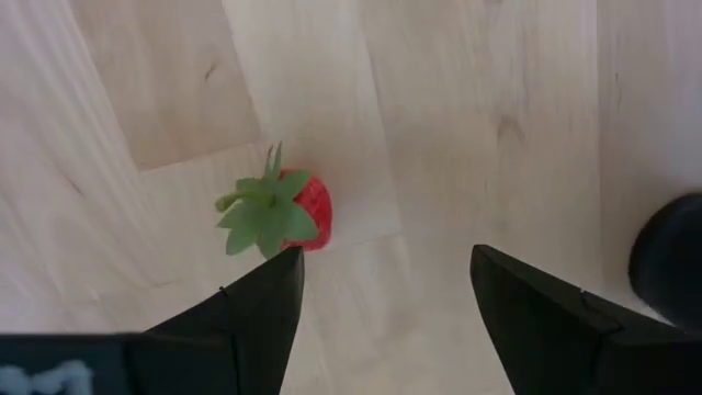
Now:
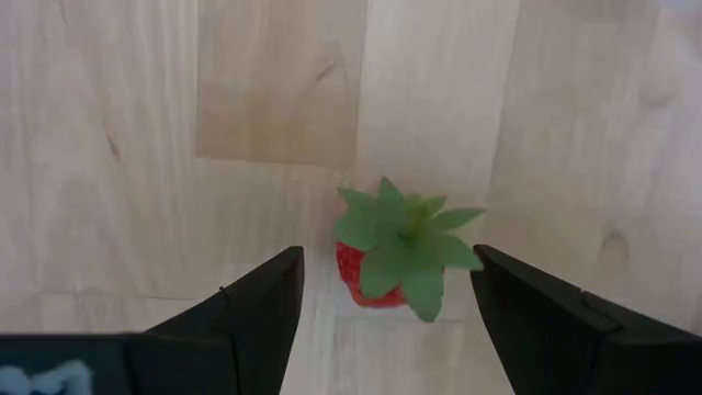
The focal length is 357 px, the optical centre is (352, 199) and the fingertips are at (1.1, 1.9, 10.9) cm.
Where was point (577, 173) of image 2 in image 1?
[453, 81]
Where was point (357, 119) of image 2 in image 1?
[249, 97]
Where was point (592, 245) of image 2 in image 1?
[489, 137]
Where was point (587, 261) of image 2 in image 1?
[489, 151]
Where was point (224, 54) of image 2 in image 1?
[126, 85]
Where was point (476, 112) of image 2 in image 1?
[345, 59]
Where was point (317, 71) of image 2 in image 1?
[204, 71]
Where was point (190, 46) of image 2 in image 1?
[98, 89]
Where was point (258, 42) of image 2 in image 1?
[148, 65]
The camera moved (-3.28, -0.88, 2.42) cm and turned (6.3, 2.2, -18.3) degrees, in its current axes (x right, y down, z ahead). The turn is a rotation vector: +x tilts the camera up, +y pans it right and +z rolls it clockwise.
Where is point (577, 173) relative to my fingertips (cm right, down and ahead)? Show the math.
In image 1: (453, 81)
Lens distortion: small
Corrected for the turn = (453, 81) rotated by (-6.3, -2.2, 18.3) degrees = (461, 157)
Parallax in x = 461 - 577 = -116 px
Pixels from centre = 461 - 352 = 109 px
Depth = (focal length · move right - pixels from centre · move ahead) / parallax = (357 · (-3.28) - 109 · 2.42) / (-116) = (-1170.96 - 263.78) / (-116) = -1434.74 / (-116) = 12.4 cm
Right of the camera = (x - centre x) · depth / focal length = (577 - 352) · 12.4 / 357 = 7.8 cm
Down from the camera = (y - centre y) · depth / focal length = (173 - 199) · 12.4 / 357 = -0.9 cm
Offset = (right, down, depth) - fingertips = (7.8, -0.9, 12.4) - (1.1, 1.9, 10.9) = (6.7, -2.8, 1.5) cm
If I closed now, would that point be between the fingertips? no
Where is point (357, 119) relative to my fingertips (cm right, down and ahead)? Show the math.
In image 1: (249, 97)
Lens distortion: small
Corrected for the turn = (249, 97) rotated by (-6.3, -2.2, 18.3) degrees = (268, 108)
Parallax in x = 268 - 357 = -89 px
Pixels from centre = 268 - 352 = -84 px
Depth = (focal length · move right - pixels from centre · move ahead) / parallax = (357 · (-3.28) - (-84) · 2.42) / (-89) = (-1170.96 - (-203.28)) / (-89) = -967.68 / (-89) = 10.9 cm
Right of the camera = (x - centre x) · depth / focal length = (357 - 352) · 10.9 / 357 = 0.2 cm
Down from the camera = (y - centre y) · depth / focal length = (119 - 199) · 10.9 / 357 = -2.4 cm
Offset = (right, down, depth) - fingertips = (0.2, -2.4, 10.9) - (1.1, 1.9, 10.9) = (-0.9, -4.3, 0.0) cm
If I closed now, would that point be between the fingertips? no
